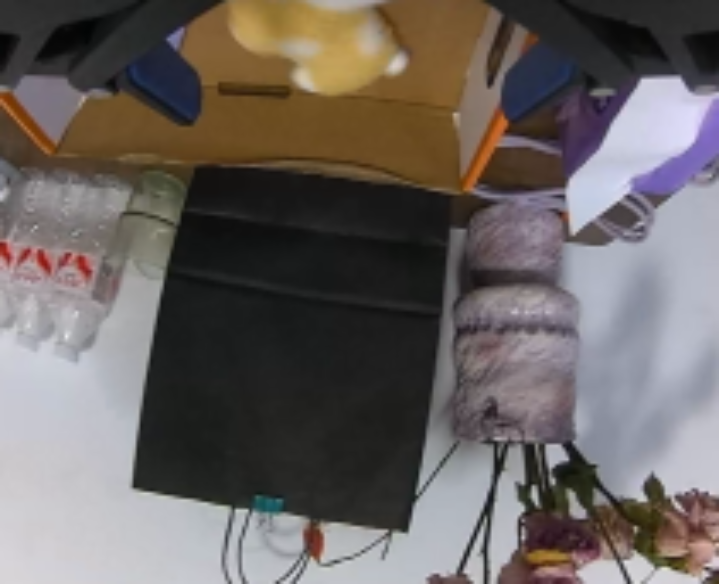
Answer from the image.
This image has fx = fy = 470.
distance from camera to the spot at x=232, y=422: 39.3 cm
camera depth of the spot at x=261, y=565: 45.4 cm
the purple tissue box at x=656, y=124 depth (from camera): 19.5 cm
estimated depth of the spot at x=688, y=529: 26.9 cm
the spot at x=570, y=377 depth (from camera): 41.5 cm
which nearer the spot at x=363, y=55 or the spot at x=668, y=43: the spot at x=668, y=43
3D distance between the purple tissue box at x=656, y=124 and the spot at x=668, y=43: 16.9 cm
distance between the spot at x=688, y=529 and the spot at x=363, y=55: 41.2 cm
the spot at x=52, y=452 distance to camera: 46.1 cm
